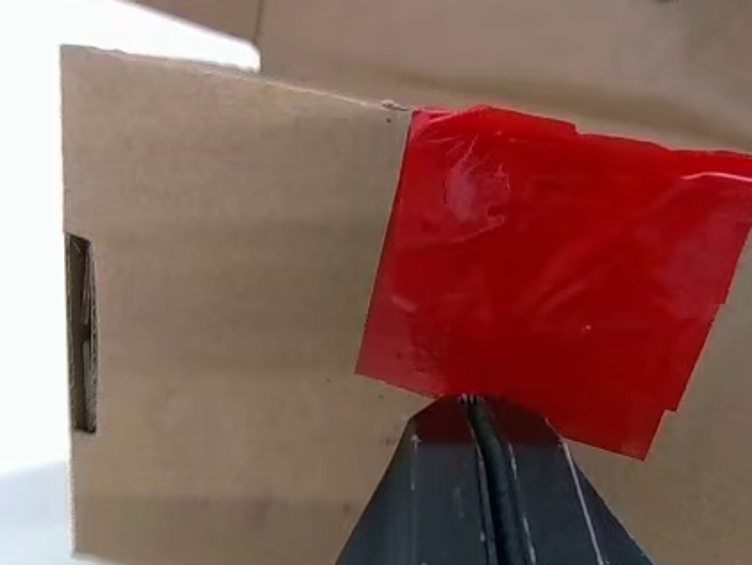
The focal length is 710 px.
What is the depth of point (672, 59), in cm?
16.8
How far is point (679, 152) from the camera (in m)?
0.081
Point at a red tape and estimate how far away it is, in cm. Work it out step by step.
Position in the image: (561, 276)
Opposite edges: (386, 237), (717, 312)
Size in the image = sqrt((717 - 386)^2 + (312 - 237)^2) = 339 px
Actual size ≈ 4.3 cm
Distance = focal length * actual size / size in the image = 710 * 4.3 / 339 = 9.0 cm
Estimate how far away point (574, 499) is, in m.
0.068
